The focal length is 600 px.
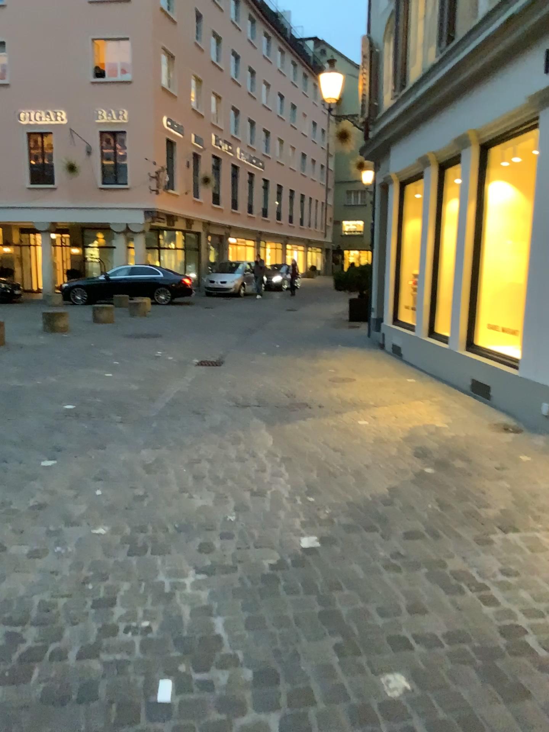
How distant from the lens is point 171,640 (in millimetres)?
2137

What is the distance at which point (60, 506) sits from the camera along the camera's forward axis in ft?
10.9

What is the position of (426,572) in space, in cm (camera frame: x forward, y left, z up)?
(260, -66, -92)

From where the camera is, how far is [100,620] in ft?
7.41

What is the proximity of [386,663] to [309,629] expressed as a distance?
1.03 feet

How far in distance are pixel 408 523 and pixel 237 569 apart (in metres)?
0.97

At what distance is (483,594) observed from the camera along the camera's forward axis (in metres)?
2.43

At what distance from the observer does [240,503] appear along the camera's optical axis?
337 cm

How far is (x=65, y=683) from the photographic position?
191 cm

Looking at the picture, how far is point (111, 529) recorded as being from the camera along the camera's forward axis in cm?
305

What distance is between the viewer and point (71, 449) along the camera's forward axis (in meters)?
4.32

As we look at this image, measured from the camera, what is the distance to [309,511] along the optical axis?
3.25m

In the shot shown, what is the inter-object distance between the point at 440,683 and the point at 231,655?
0.69 metres

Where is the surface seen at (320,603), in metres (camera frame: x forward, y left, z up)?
(2.37, -0.18, -0.96)

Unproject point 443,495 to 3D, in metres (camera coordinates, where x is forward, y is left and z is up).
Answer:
(3.48, -0.98, -0.79)
